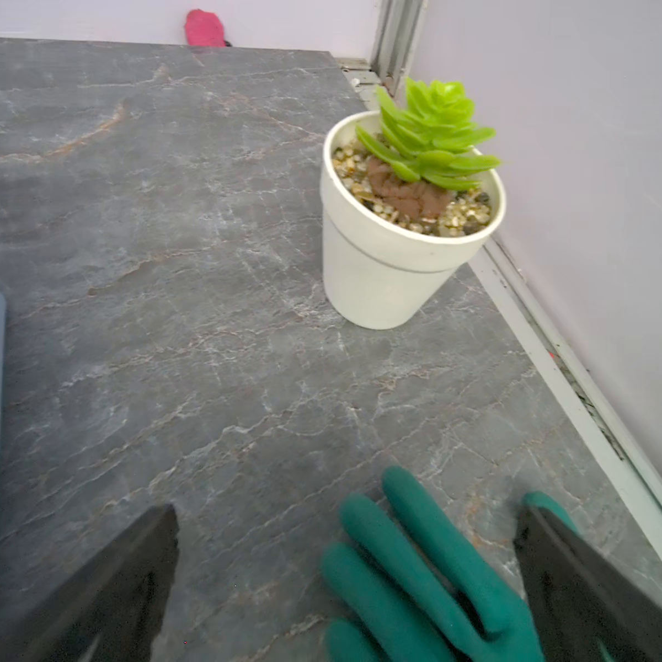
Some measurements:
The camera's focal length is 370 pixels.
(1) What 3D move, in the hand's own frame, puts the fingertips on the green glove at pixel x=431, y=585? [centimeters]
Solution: Right by 3.4 cm, down by 6.3 cm and forward by 2.5 cm
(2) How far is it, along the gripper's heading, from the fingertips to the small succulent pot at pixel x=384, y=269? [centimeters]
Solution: 10.9 cm
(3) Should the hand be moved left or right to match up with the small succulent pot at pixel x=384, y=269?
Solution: Right
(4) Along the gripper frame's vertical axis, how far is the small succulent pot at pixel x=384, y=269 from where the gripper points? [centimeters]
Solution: Up by 3.0 cm
